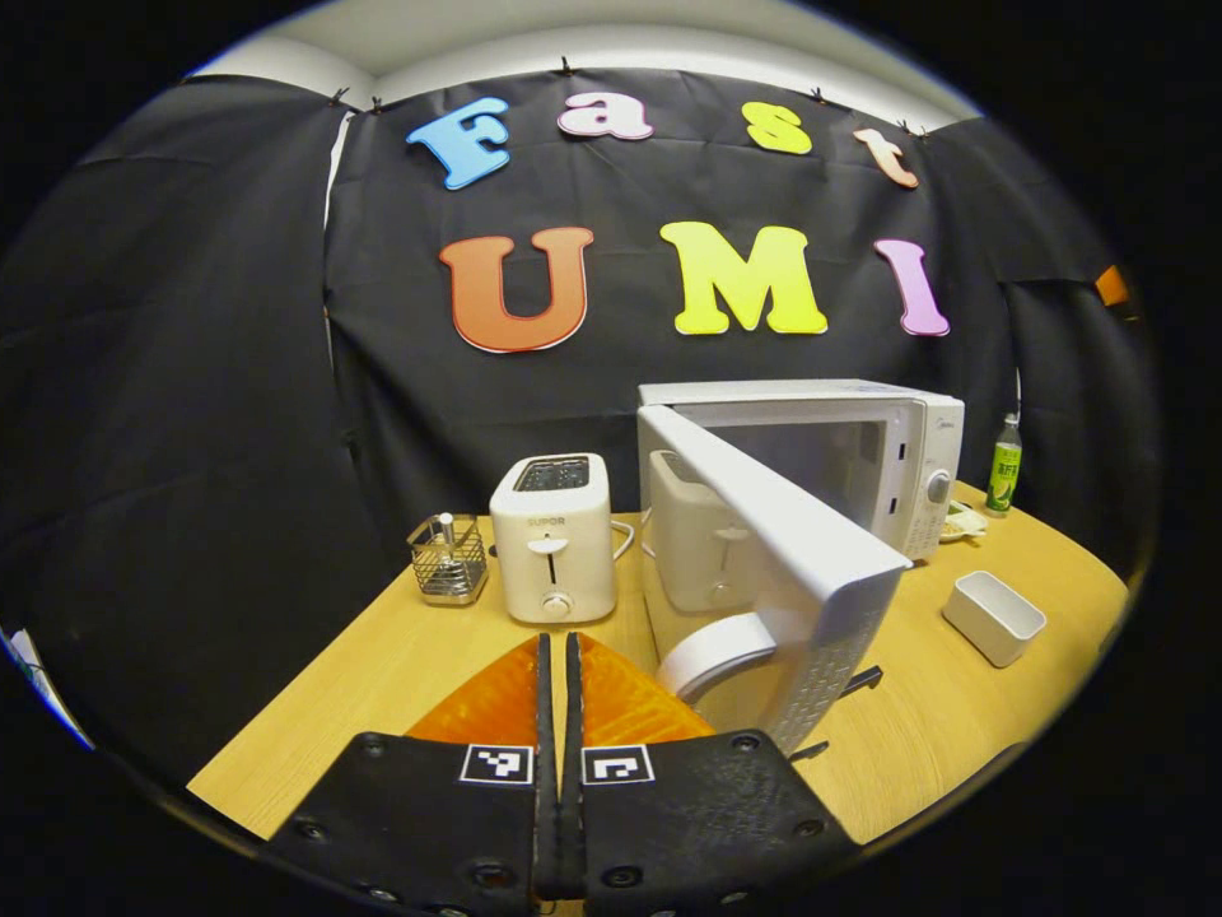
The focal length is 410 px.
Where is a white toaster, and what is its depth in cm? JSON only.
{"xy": [549, 504], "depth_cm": 37.6}
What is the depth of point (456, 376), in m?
0.73
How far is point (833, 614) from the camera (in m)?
0.08
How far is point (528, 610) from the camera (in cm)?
40.5
